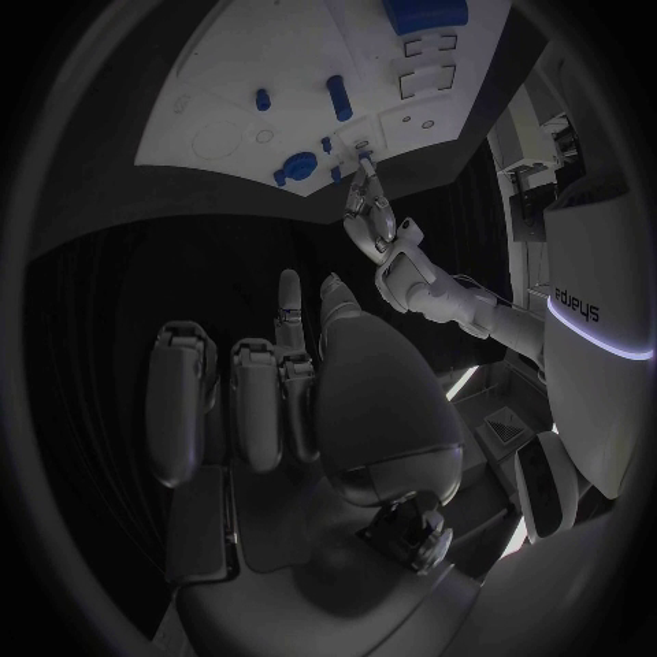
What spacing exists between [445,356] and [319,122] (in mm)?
1434

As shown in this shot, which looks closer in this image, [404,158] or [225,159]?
[225,159]

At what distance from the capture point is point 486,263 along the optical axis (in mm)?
1040

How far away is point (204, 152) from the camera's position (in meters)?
0.162

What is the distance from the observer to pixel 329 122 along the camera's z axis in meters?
0.196

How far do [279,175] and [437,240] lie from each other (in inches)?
49.88

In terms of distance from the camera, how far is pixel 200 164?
17.9cm

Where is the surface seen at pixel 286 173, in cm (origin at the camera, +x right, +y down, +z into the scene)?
(-6.6, -21.6, 27.5)

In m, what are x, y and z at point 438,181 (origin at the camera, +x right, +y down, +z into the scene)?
(0.428, -0.440, 0.530)

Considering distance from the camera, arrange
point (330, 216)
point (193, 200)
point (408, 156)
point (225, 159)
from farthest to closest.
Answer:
point (330, 216)
point (408, 156)
point (193, 200)
point (225, 159)

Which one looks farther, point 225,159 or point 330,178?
point 330,178

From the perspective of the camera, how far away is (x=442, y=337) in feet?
3.858

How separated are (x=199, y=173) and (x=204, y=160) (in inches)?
1.13

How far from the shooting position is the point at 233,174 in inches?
9.29

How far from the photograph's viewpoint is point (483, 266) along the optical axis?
1.056m

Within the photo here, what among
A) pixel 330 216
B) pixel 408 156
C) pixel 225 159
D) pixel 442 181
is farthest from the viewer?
pixel 330 216

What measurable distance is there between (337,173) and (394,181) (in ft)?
0.903

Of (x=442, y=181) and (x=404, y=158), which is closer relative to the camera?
(x=404, y=158)

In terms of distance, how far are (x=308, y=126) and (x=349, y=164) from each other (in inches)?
6.71

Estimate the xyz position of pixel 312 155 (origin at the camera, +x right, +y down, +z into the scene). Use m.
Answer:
(-0.020, -0.235, 0.261)

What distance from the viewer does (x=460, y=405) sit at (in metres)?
2.131

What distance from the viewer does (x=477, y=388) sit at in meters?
2.185

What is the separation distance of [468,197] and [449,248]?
37.1 centimetres
